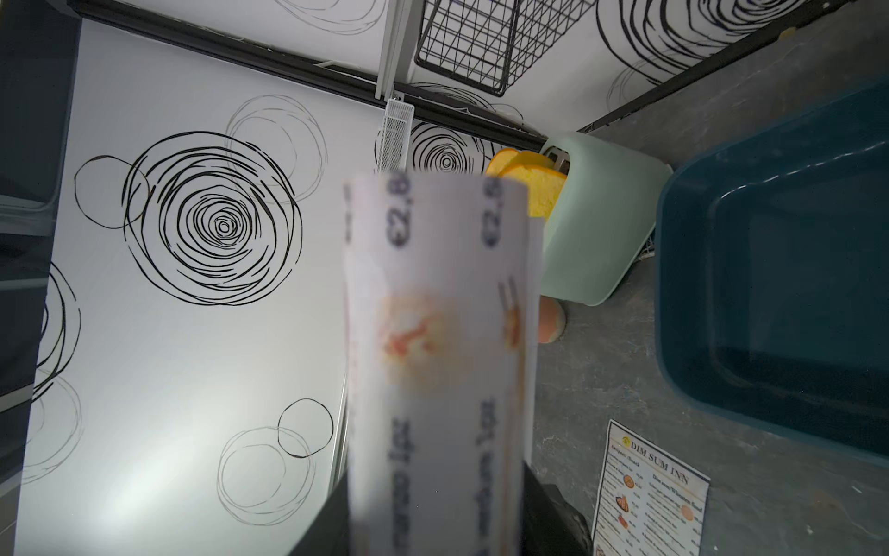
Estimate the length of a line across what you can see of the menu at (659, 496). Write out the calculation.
Actual size ≈ 14.6 cm
Endpoints: (600, 487), (705, 503)
Size in pixels = √((705 - 600)² + (503 - 487)²) = 106 px
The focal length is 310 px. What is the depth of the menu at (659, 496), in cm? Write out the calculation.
Distance = focal length × actual size / size in pixels = 310 × 14.6 / 106 = 42.7 cm
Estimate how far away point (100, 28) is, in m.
0.554
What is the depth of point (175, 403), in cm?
61.6
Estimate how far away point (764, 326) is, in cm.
31.5
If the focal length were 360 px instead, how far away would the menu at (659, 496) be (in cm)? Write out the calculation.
Distance = focal length × actual size / size in pixels = 360 × 14.6 / 106 = 49.6 cm
